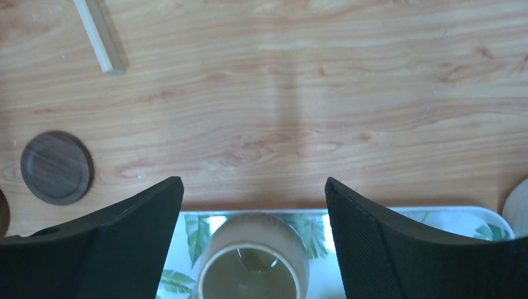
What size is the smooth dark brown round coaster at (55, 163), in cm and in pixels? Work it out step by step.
True size ≈ 9.0 cm
Edges: (56, 131), (56, 204)
Size in pixels = 204 - 131 = 73 px
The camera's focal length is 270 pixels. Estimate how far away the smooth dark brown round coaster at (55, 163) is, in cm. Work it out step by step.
Depth = focal length * true size / size in pixels = 270 * 9.0 / 73 = 33.3 cm
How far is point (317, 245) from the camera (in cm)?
30.0
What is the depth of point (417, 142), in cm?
28.3
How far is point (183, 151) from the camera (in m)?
0.31
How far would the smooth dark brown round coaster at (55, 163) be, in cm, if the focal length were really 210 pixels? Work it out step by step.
Depth = focal length * true size / size in pixels = 210 * 9.0 / 73 = 25.9 cm
